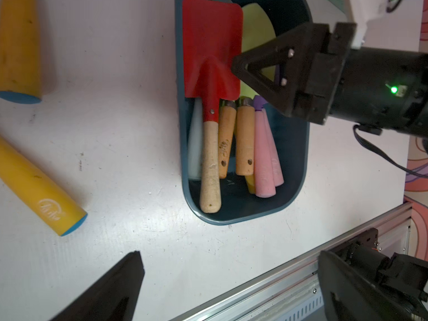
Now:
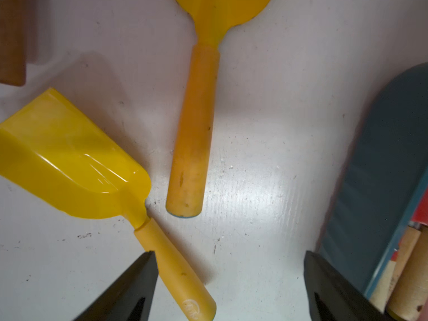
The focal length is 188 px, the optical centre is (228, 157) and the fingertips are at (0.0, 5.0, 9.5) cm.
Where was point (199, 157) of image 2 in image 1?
[21, 41]
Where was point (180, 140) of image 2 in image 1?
[0, 29]
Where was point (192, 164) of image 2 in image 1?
[14, 46]
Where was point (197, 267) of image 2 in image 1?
[63, 186]
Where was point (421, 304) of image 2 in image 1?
[250, 159]
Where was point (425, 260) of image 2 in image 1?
[242, 126]
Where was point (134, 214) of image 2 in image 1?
out of view
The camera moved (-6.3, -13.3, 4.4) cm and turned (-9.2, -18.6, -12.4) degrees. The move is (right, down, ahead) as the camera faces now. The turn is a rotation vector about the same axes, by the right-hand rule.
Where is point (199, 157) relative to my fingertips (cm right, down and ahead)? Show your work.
In image 1: (21, 41)
Lens distortion: small
With the camera's turn undone = (21, 41) rotated by (9.2, 18.6, 12.4) degrees = (134, -3)
Parallax in y = -3 - 157 = -160 px
Pixels from centre = -3 - 157 = -160 px
Depth = (focal length * move down - pixels from centre * move ahead) / parallax = (188 * (-13.3) - (-160) * 4.4) / (-160) = (-2500.4 - (-704)) / (-160) = -1796.4 / (-160) = 11.2 cm
Right of the camera = (x - centre x) * depth / focal length = (199 - 228) * 11.2 / 188 = -1.7 cm
Down from the camera = (y - centre y) * depth / focal length = (157 - 157) * 11.2 / 188 = 0.0 cm
From the fingertips = (right, down, depth) - fingertips = (-1.7, 0.0, 11.2) - (0.0, 5.0, 9.5) = (-1.7, -5.0, 1.7) cm
Between the fingers? no
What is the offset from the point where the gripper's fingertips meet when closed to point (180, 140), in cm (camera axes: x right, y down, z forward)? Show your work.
In image 1: (0, 29)
Lens distortion: small
With the camera's turn undone = (0, 29) rotated by (9.2, 18.6, 12.4) degrees = (121, -14)
Parallax in y = -14 - 140 = -154 px
Pixels from centre = -14 - 157 = -171 px
Depth = (focal length * move down - pixels from centre * move ahead) / parallax = (188 * (-13.3) - (-171) * 4.4) / (-154) = (-2500.4 - (-752.4)) / (-154) = -1748 / (-154) = 11.4 cm
Right of the camera = (x - centre x) * depth / focal length = (180 - 228) * 11.4 / 188 = -2.9 cm
Down from the camera = (y - centre y) * depth / focal length = (140 - 157) * 11.4 / 188 = -1.0 cm
From the fingertips = (right, down, depth) - fingertips = (-2.9, -1.0, 11.4) - (0.0, 5.0, 9.5) = (-2.9, -6.0, 1.9) cm
Between the fingers? no
